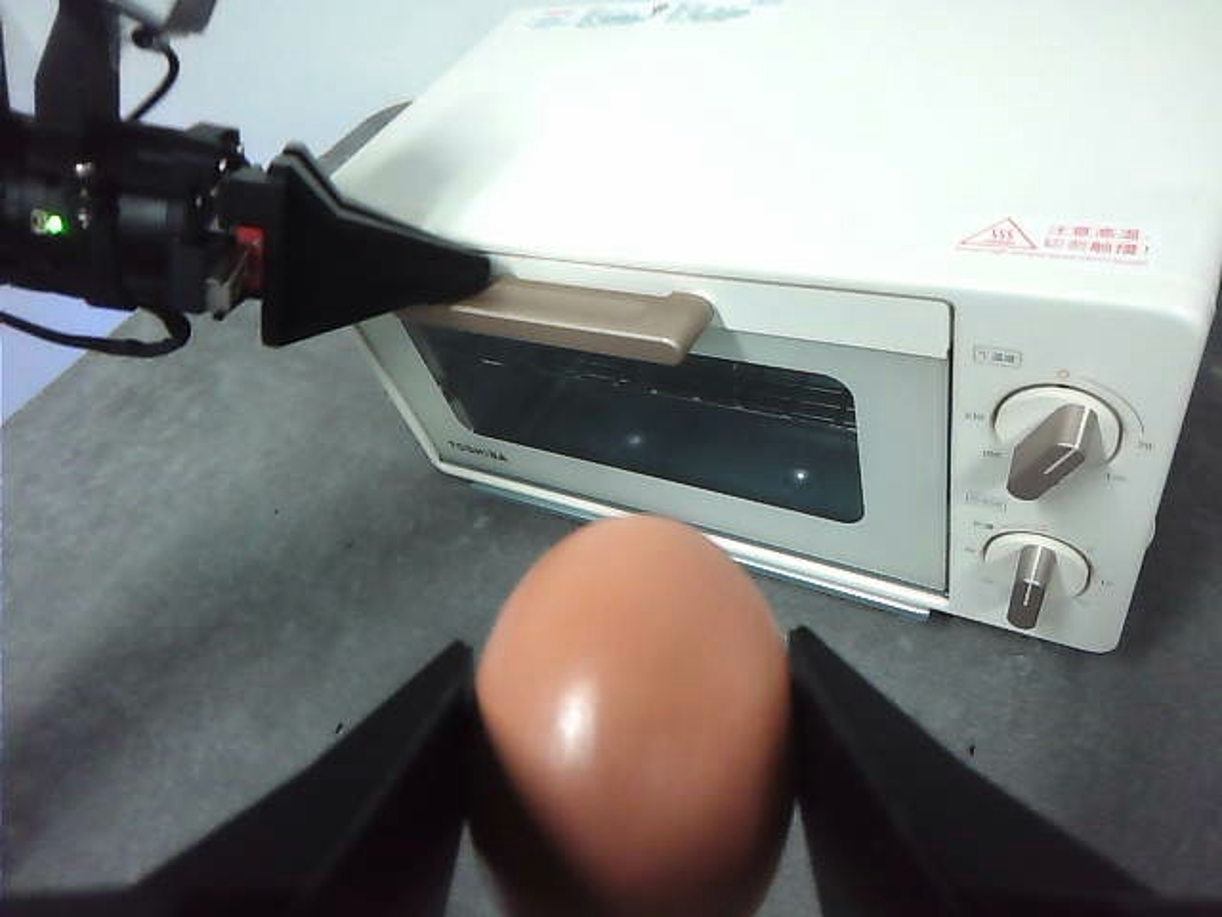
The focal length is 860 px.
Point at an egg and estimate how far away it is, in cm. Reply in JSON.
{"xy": [634, 793], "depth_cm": 8.9}
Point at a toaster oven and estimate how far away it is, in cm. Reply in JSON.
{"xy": [850, 297], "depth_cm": 27.1}
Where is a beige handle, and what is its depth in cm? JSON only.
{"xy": [655, 329], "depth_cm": 29.2}
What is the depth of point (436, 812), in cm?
9.7
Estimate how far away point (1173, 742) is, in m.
0.34
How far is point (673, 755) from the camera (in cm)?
9.0
